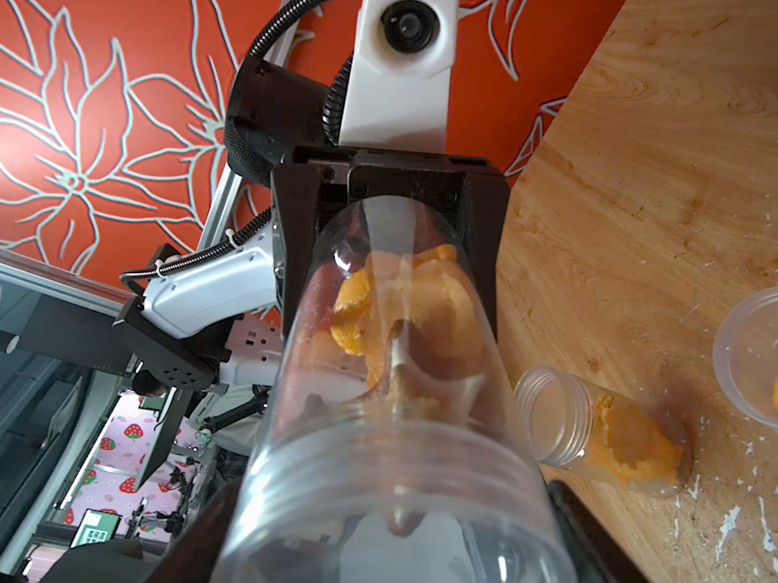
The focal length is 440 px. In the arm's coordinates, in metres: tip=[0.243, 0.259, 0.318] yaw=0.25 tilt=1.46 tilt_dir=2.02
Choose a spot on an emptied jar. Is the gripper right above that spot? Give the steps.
Emptied jar: at (619, 440)
Going straight down, the gripper lands at: (399, 505)
Gap right in the picture ≈ -0.089 m, ignoring height (the point only appears right of the landing spot because of the viewpoint)
Gap up in the picture ≈ 0.125 m
Picture right, in the arm's axes = (cos(yaw), sin(yaw)) = (cos(0.25), sin(0.25)) = (0.969, 0.247)
Picture up, in the arm's axes = (-sin(yaw), cos(yaw)) = (-0.247, 0.969)
Move = gap right × picture right + gap up × picture up = -0.089 × (0.969, 0.247) + 0.125 × (-0.247, 0.969) = (-0.117, 0.099) m
Target = tip + move = (0.243, 0.259) + (-0.117, 0.099) = (0.126, 0.358) m
Length of the move = √((-0.117)² + 0.099²) = 0.153 m
Lined up (within 0.02 m)? 0.153 ≥ 0.02, so no
